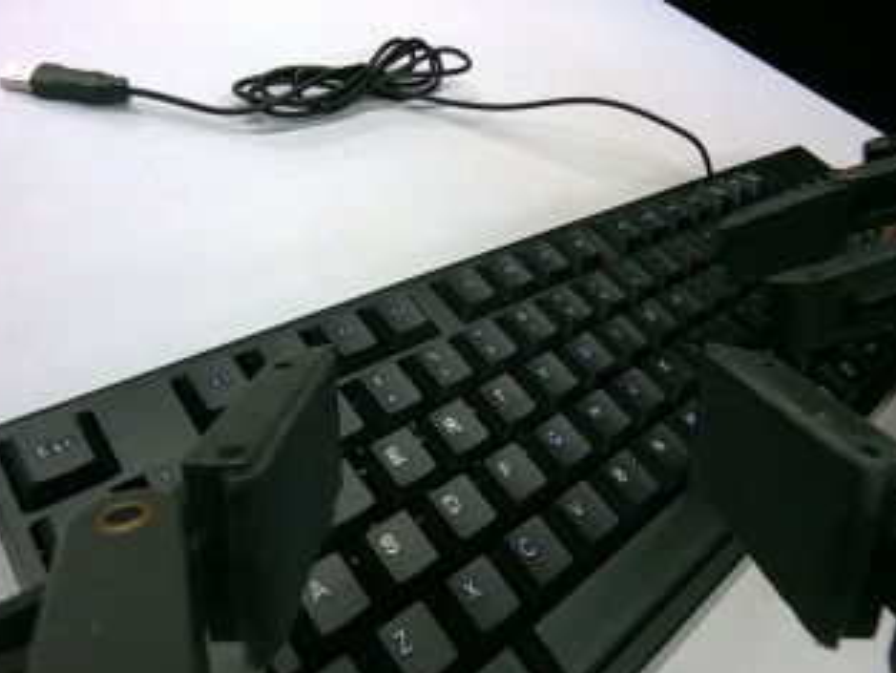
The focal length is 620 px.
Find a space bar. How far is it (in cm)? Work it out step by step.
Pixel: (588, 625)
Opposite edges: (602, 571), (649, 618)
Span in the image = √((649 - 602)² + (618 - 571)²) = 66 px
True span ≈ 1.5 cm
Depth = focal length × true span / span in the image = 620 × 1.5 / 66 = 14.1 cm
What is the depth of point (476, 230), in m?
0.269
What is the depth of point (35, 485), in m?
0.129
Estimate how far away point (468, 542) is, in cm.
14.9
